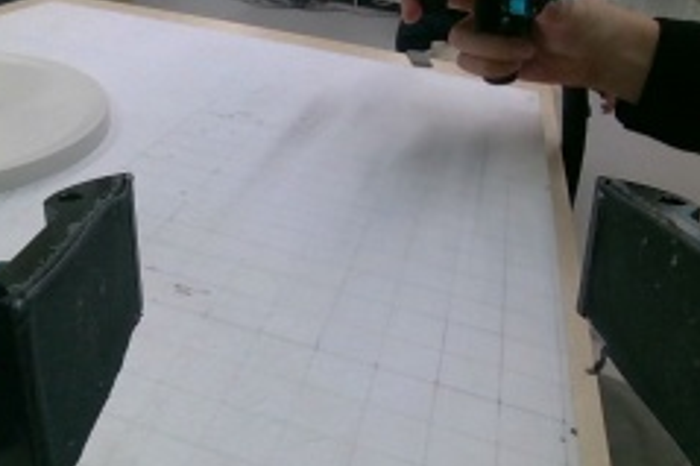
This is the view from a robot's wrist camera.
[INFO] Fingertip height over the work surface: 116 mm
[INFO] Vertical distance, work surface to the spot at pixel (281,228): 0 mm
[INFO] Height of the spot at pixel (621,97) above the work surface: 43 mm
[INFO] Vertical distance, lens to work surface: 175 mm
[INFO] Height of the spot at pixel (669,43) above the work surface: 83 mm
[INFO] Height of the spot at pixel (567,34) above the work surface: 84 mm
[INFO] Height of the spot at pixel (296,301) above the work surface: 0 mm
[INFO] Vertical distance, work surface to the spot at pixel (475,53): 64 mm
